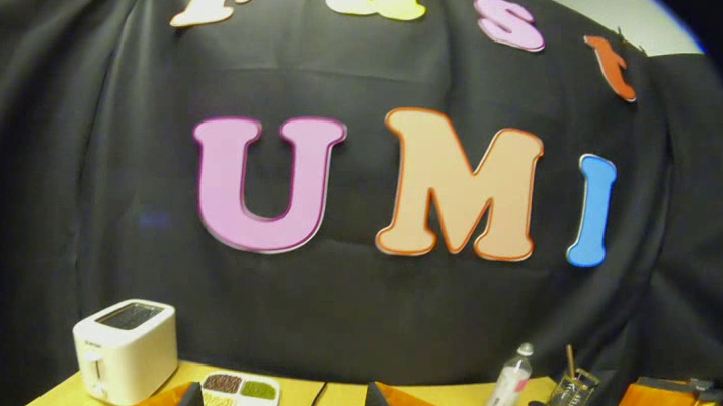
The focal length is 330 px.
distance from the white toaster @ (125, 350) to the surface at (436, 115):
73.2 cm
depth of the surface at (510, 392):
45.9 cm
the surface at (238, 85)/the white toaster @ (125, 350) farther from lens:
the surface at (238, 85)
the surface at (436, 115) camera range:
61.4 cm
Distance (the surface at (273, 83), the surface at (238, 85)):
7.9 cm
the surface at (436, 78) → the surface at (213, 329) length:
79.2 cm
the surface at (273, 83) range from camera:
62.3 cm
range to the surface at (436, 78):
62.5 cm
